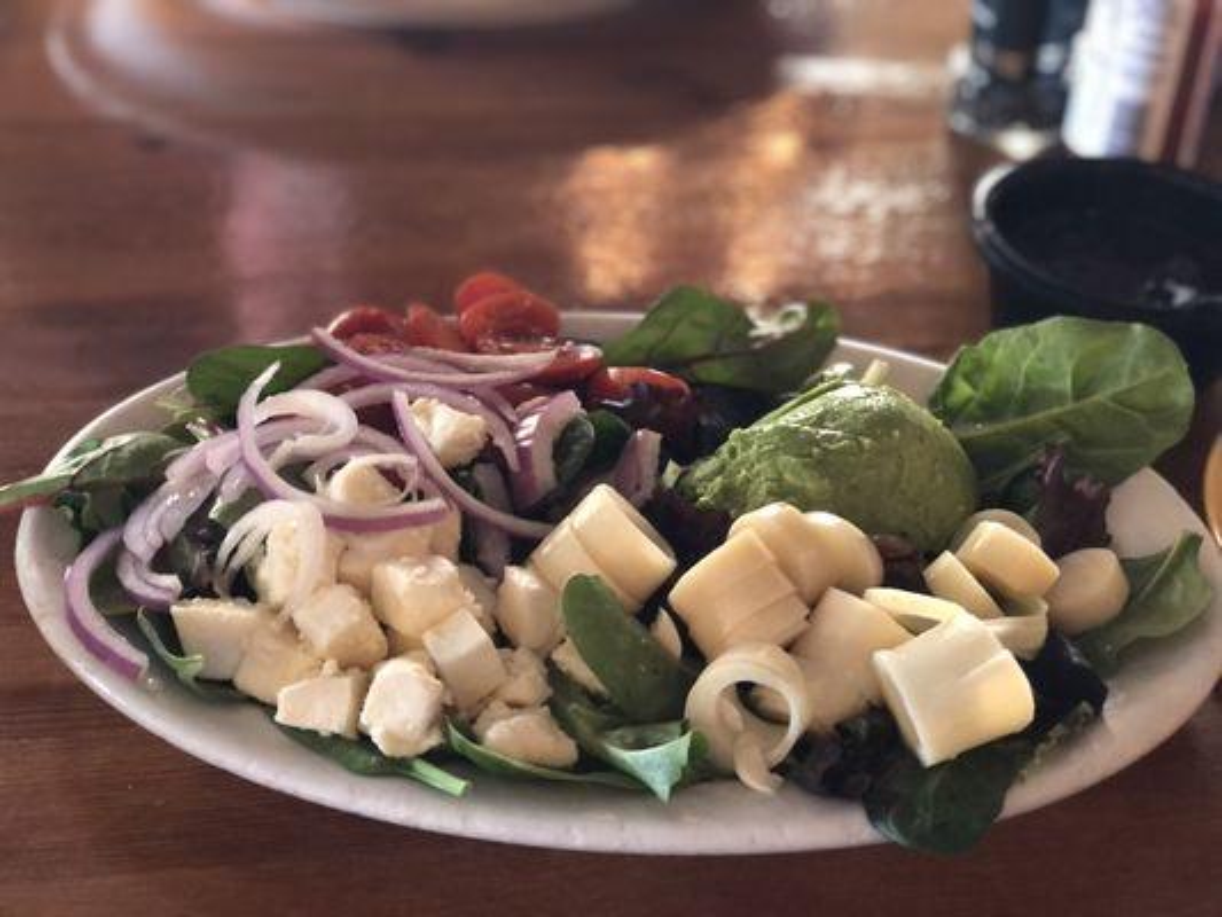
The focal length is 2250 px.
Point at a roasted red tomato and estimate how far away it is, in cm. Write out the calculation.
Pixel: (629, 379)
Endpoints: (585, 386), (684, 381)
Apparent size = √((684 - 585)² + (386 - 381)²) = 99 px
Real size ≈ 2.5 cm
Depth = focal length · real size / apparent size = 2250 · 2.5 / 99 = 56.8 cm
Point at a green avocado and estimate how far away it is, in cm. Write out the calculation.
Pixel: (844, 464)
Endpoints: (693, 466), (973, 473)
Apparent size = √((973 - 693)² + (473 - 466)²) = 280 px
Real size ≈ 6.7 cm
Depth = focal length · real size / apparent size = 2250 · 6.7 / 280 = 53.8 cm
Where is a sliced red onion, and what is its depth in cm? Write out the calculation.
Pixel: (406, 367)
Endpoints: (315, 342), (533, 374)
Apparent size = √((533 - 315)² + (374 - 342)²) = 220 px
Real size ≈ 5.5 cm
Depth = focal length · real size / apparent size = 2250 · 5.5 / 220 = 56.2 cm
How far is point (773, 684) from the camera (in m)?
0.48
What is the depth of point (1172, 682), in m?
0.49
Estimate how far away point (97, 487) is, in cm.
52.1
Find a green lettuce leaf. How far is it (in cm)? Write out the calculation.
Pixel: (1067, 397)
Endpoints: (929, 406), (1191, 390)
Apparent size = √((1191 - 929)² + (406 - 390)²) = 262 px
Real size ≈ 6.7 cm
Depth = focal length · real size / apparent size = 2250 · 6.7 / 262 = 57.5 cm
